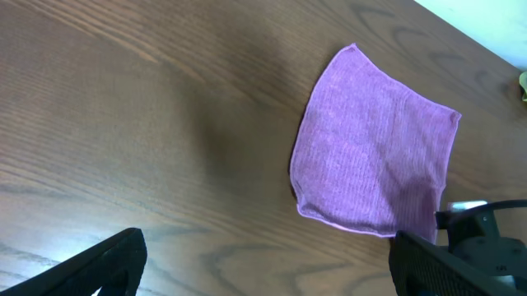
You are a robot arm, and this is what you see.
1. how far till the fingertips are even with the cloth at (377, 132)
345 millimeters ahead.
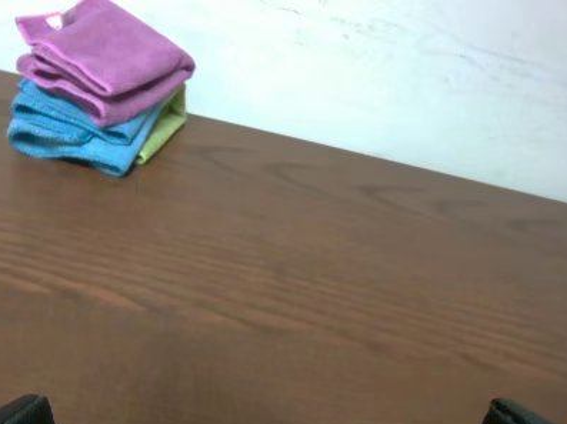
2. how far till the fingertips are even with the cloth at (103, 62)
377 millimeters ahead.
